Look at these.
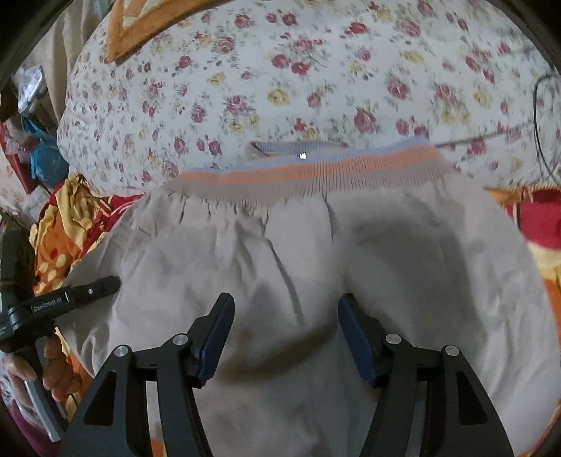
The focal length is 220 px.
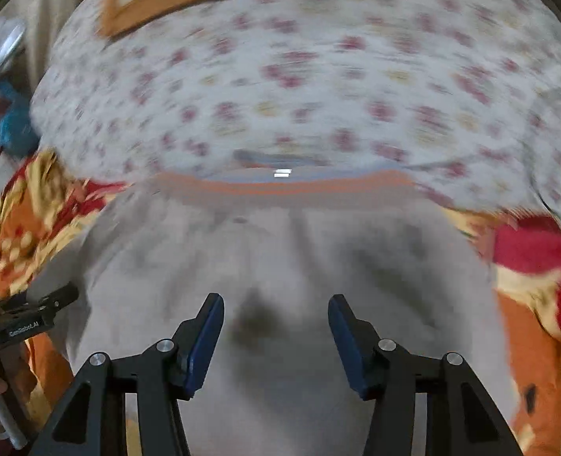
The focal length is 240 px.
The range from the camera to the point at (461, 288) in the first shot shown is 94 millimeters.
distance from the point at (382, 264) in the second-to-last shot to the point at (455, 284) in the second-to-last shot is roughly 51 millimeters
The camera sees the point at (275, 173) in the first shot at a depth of 216 millimeters.
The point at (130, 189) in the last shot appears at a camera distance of 275 millimeters.
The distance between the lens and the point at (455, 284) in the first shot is 97 millimeters.
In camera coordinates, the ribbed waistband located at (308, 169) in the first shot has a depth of 207 millimeters.
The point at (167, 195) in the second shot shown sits 274 millimeters from the camera.
